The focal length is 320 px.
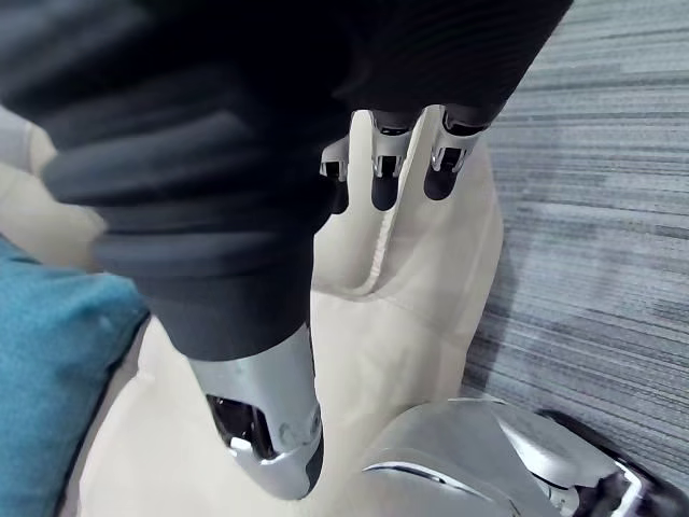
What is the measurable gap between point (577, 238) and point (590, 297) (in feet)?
0.315

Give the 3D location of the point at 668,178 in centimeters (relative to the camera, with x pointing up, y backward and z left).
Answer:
(14.0, -48.3, -50.2)

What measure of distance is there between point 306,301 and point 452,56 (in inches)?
2.23

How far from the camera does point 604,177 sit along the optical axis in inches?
20.51

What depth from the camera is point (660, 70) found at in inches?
20.59

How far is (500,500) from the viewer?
16.4 cm

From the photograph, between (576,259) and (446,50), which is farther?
(576,259)

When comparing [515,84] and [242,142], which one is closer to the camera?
[242,142]

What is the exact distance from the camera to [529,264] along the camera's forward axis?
0.532 metres

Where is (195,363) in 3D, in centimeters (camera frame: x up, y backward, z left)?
(-1.9, -6.7, 2.9)

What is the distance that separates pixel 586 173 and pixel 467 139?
0.552 metres

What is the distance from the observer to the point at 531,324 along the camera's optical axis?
0.505 metres

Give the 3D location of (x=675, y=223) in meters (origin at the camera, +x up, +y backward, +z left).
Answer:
(0.068, -0.454, -0.483)

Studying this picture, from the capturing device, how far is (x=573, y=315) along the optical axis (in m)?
0.481

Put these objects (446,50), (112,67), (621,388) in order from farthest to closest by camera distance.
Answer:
(621,388) > (446,50) > (112,67)

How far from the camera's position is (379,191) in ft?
0.619

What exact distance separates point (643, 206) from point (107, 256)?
66.5 cm

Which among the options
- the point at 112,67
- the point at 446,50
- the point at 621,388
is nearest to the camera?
the point at 112,67

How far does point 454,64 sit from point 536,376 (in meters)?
0.537

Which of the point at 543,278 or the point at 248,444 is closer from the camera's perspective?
the point at 248,444

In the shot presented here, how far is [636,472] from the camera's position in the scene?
0.398 meters

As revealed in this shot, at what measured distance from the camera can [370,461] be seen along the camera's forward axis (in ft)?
0.541

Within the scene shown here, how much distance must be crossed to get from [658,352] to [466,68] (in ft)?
1.827
